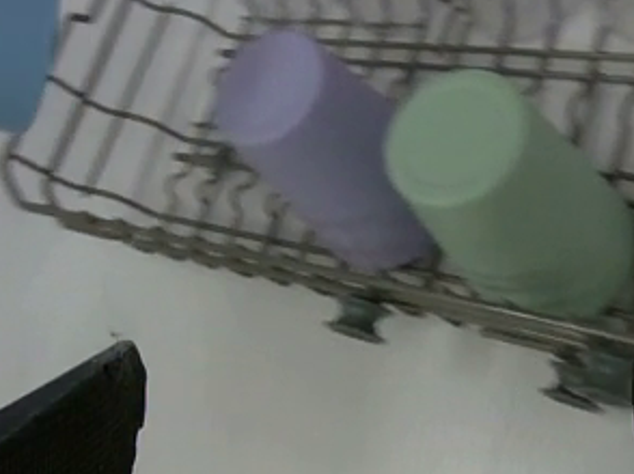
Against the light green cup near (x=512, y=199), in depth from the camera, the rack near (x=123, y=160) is farther.
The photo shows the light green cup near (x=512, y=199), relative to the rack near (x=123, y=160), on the right.
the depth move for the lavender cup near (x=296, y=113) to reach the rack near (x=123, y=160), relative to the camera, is farther
